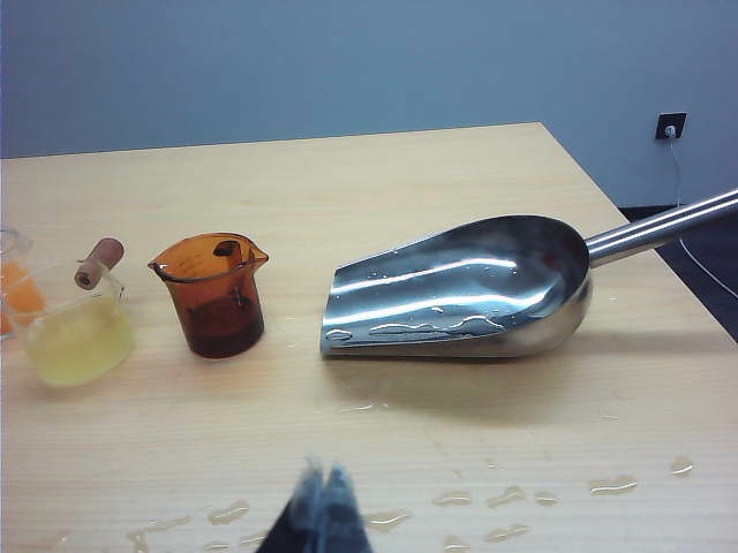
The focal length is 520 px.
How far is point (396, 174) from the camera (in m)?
0.564
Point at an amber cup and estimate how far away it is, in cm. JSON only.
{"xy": [213, 296], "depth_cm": 30.8}
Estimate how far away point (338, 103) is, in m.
1.605
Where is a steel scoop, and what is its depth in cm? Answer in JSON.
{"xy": [462, 289], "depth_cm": 34.3}
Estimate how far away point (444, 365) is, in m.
0.311
